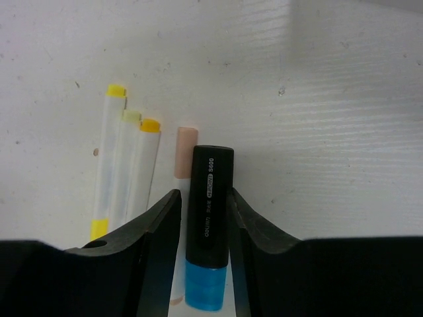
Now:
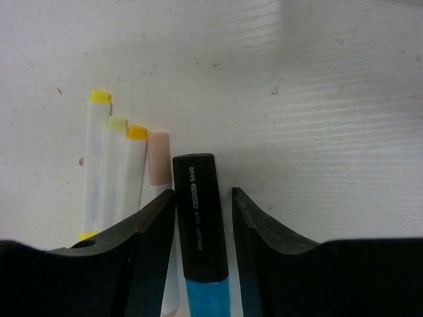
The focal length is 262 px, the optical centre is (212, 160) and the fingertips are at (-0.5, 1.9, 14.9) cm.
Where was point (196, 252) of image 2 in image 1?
[202, 238]
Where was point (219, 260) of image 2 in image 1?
[222, 248]
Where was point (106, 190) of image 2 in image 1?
[118, 180]
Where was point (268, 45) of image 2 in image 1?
[277, 46]
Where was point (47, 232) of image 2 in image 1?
[60, 218]
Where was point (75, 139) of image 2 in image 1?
[90, 130]
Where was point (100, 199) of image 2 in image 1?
[113, 188]
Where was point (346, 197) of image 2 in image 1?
[346, 193]
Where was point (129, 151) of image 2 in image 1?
[142, 143]
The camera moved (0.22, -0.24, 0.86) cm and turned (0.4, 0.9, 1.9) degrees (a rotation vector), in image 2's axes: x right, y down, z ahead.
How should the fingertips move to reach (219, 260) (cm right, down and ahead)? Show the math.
Match in image 1: (222, 248)
Lens distortion: small
Without the rotation = (222, 248) rotated by (-0.4, -0.9, -1.9) degrees = (221, 250)
Parallax in y = 250 - 260 = -10 px
Pixels from centre = 250 - 160 = 90 px
Depth = (focal length * move down - pixels from centre * move ahead) / parallax = (262 * (-0.24) - 90 * 0.86) / (-10) = (-62.88 - 77.4) / (-10) = -140.28 / (-10) = 14.0 cm
Right of the camera = (x - centre x) * depth / focal length = (219 - 212) * 14.0 / 262 = 0.4 cm
Down from the camera = (y - centre y) * depth / focal length = (260 - 160) * 14.0 / 262 = 5.3 cm
Offset = (right, down, depth) - fingertips = (0.4, 5.3, 14.0) - (-0.5, 1.9, 14.9) = (0.9, 3.4, -0.9) cm
Would the fingertips close on that exact spot? maybe
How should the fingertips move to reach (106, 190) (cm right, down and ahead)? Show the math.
Match in image 1: (118, 180)
Lens distortion: small
Without the rotation = (118, 180) rotated by (-0.4, -0.9, -1.9) degrees = (114, 185)
Parallax in x = 114 - 106 = 8 px, too small to triangulate
Estimated depth ~ 16.5 cm
Right of the camera = (x - centre x) * depth / focal length = (106 - 212) * 16.5 / 262 = -6.7 cm
Down from the camera = (y - centre y) * depth / focal length = (190 - 160) * 16.5 / 262 = 1.9 cm
Offset = (right, down, depth) - fingertips = (-6.7, 1.9, 16.5) - (-0.5, 1.9, 14.9) = (-6.2, 0.0, 1.6) cm
Would the fingertips close on that exact spot? no
